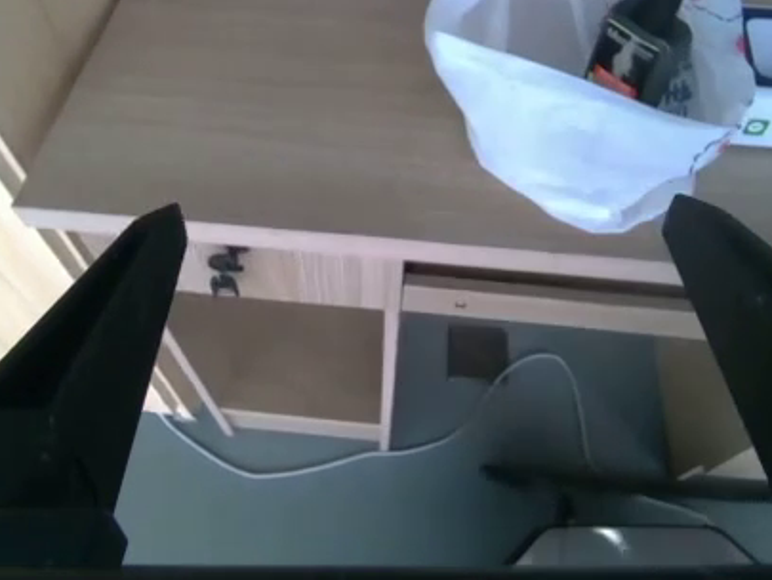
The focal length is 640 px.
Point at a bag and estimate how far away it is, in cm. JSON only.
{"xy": [599, 153], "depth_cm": 45.1}
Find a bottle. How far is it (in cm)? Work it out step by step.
Pixel: (641, 48)
Edges: (606, 15), (689, 48)
Size in pixels = √((689 − 606)² + (48 − 15)²) = 89 px
True size ≈ 6.7 cm
Depth = focal length × true size / size in pixels = 640 × 6.7 / 89 = 48.2 cm
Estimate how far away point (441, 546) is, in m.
1.01
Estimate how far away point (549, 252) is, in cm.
48.2
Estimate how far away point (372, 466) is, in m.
1.08
